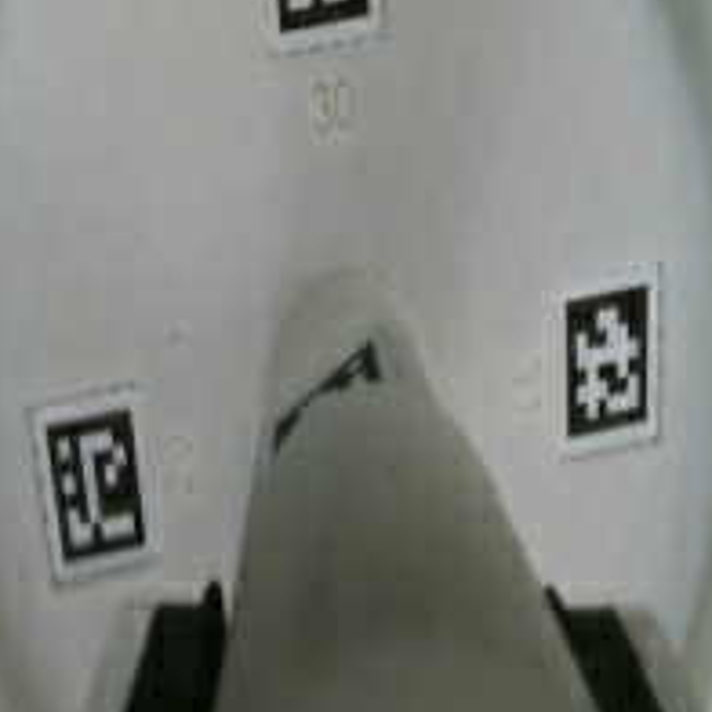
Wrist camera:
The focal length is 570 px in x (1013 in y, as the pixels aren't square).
Which is closest to the camera between point <150, 9> and point <630, 470>?
=> point <150, 9>
What's the distance to point <692, 252> from the camera position?
=> ~13.6 centimetres
What distance separates point <125, 412> from point <136, 165>?
=> ~3.2 centimetres
